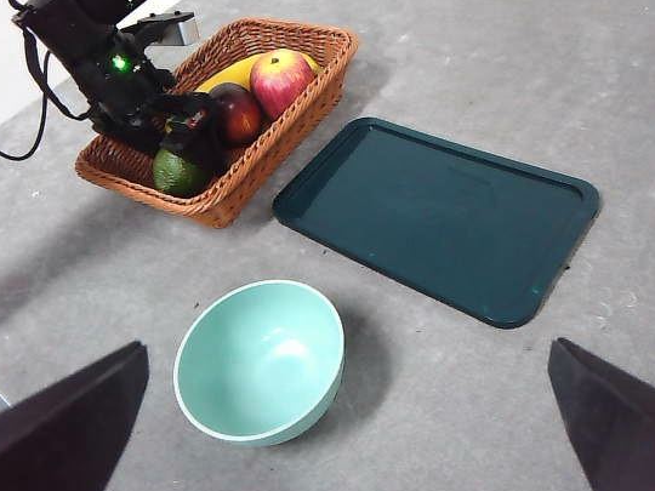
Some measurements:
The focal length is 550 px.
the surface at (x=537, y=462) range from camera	34.5 centimetres
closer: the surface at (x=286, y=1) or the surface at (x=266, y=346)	the surface at (x=266, y=346)
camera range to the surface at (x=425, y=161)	53.4 centimetres
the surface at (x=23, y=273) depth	57.0 centimetres
